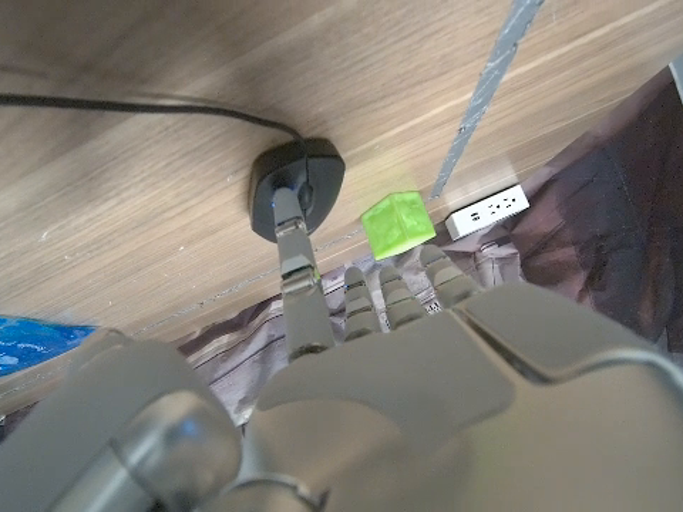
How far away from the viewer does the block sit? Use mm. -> approx. 344 millimetres
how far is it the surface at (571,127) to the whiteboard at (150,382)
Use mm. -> not in view
